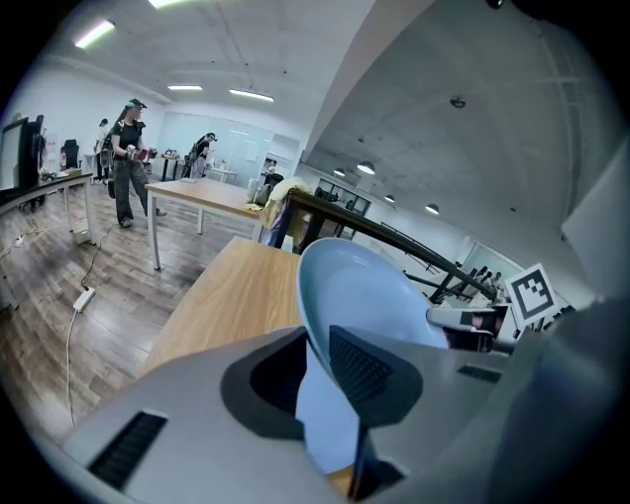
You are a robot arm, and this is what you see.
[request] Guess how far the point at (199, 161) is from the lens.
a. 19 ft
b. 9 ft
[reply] b
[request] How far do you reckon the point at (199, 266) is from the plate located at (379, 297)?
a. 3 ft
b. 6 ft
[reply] b
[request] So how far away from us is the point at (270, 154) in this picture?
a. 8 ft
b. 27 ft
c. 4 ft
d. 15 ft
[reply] d
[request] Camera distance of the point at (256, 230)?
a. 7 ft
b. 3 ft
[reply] b
